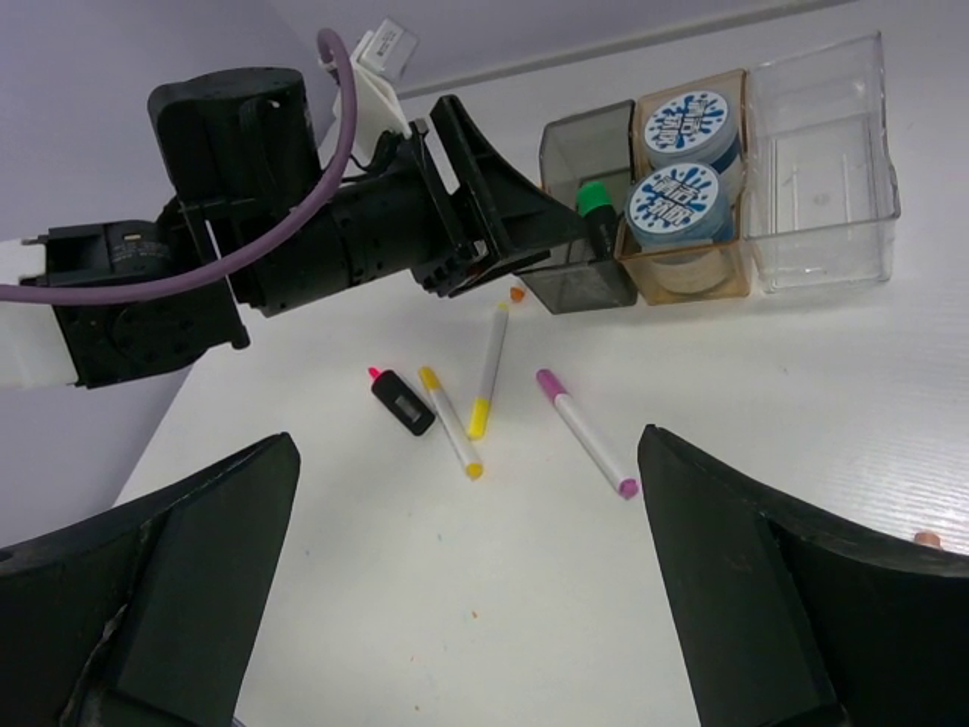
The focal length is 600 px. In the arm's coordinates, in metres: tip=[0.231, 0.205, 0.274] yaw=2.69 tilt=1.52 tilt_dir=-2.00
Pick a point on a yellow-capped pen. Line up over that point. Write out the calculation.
Yellow-capped pen: pixel (465, 453)
Where the gripper would land: (715, 640)
Error right in the picture ≈ -0.150 m
Error up in the picture ≈ 0.149 m
Picture right, in the arm's axes = (cos(yaw), sin(yaw)) = (cos(2.69), sin(2.69)) = (-0.900, 0.436)
Picture up, in the arm's axes = (-sin(yaw), cos(yaw)) = (-0.436, -0.900)
Move = error right × picture right + error up × picture up = -0.150 × (-0.900, 0.436) + 0.149 × (-0.436, -0.900) = (0.070, -0.200) m
Goal = tip + move = (0.231, 0.205) + (0.070, -0.200) = (0.301, 0.005) m
Distance to move = √(0.070² + (-0.200)²) = 0.212 m
Lined up already (within 0.02 m)? 0.212 ≥ 0.02, so no
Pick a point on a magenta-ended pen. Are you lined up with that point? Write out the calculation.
Magenta-ended pen: pixel (624, 483)
Where the gripper would land: (715, 640)
Error right in the picture ≈ -0.033 m
Error up in the picture ≈ 0.095 m
Picture right, in the arm's axes = (cos(yaw), sin(yaw)) = (cos(2.69), sin(2.69)) = (-0.900, 0.436)
Picture up, in the arm's axes = (-sin(yaw), cos(yaw)) = (-0.436, -0.900)
Move = error right × picture right + error up × picture up = -0.033 × (-0.900, 0.436) + 0.095 × (-0.436, -0.900) = (-0.012, -0.100) m
Goal = tip + move = (0.231, 0.205) + (-0.012, -0.100) = (0.219, 0.105) m
Distance to move = √((-0.012)² + (-0.100)²) = 0.101 m
Lined up (within 0.02 m)? 0.101 ≥ 0.02, so no
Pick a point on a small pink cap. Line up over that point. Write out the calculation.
Small pink cap: pixel (547, 379)
Where the gripper would land: (715, 640)
Error right in the picture ≈ -0.077 m
Error up in the picture ≈ 0.191 m
Picture right, in the arm's axes = (cos(yaw), sin(yaw)) = (cos(2.69), sin(2.69)) = (-0.900, 0.436)
Picture up, in the arm's axes = (-sin(yaw), cos(yaw)) = (-0.436, -0.900)
Move = error right × picture right + error up × picture up = -0.077 × (-0.900, 0.436) + 0.191 × (-0.436, -0.900) = (-0.014, -0.205) m
Goal = tip + move = (0.231, 0.205) + (-0.014, -0.205) = (0.217, 0.000) m
Distance to move = √((-0.014)² + (-0.205)²) = 0.205 m
Lined up already (within 0.02 m)? 0.205 ≥ 0.02, so no
